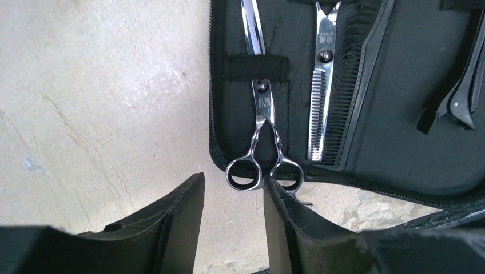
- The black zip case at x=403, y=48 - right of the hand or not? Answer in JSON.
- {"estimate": true}
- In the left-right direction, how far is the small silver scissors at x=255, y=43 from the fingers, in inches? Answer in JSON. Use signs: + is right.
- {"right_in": 0.5}
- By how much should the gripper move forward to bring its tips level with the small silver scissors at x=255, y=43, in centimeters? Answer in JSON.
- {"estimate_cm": 6.2}
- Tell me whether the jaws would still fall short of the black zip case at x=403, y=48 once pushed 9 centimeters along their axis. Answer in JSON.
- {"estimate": false}
